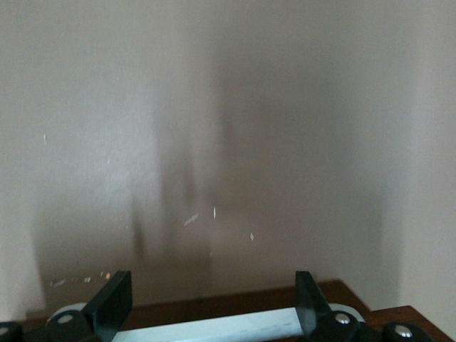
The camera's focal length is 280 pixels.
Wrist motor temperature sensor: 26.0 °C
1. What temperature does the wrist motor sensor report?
The wrist motor sensor reports 26.0 °C.
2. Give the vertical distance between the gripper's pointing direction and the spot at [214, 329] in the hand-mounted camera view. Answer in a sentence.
Seen from the wrist camera, the spot at [214, 329] sits off the gripper axis vertically, at 23 millimeters down.
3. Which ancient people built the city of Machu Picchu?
Machu Picchu was built by the Inca.
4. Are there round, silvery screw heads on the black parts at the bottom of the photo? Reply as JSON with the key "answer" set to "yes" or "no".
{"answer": "yes"}
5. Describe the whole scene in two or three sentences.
A plain, pale wall with blurry shadows and a few small light marks fills most of the view. Along the bottom are a dark reddish-brown surface and a pale strip, with black gripper parts at the left and right.
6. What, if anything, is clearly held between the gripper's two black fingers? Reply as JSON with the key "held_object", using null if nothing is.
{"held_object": null}
